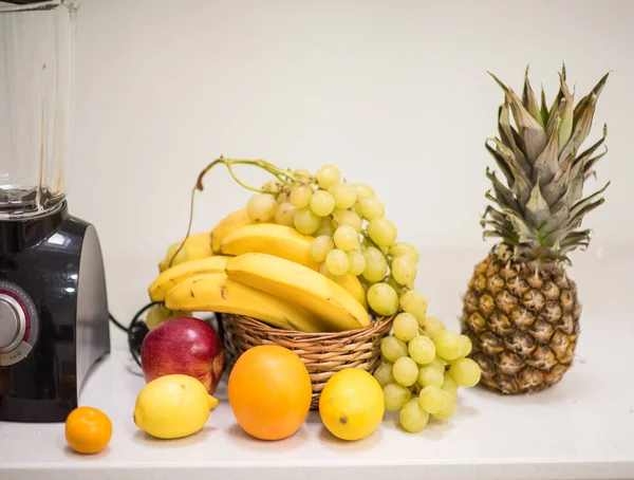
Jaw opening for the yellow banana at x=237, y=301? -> I'd say 0.029 m.
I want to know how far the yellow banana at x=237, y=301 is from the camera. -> Its depth is about 1.167 m.
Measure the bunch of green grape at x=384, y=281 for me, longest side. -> About 0.272 m.
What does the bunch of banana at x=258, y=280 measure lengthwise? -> 0.194 m or so.
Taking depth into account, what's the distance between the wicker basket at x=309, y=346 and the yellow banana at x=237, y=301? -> About 0.082 m.
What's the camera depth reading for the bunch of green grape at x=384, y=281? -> 1.206 m.
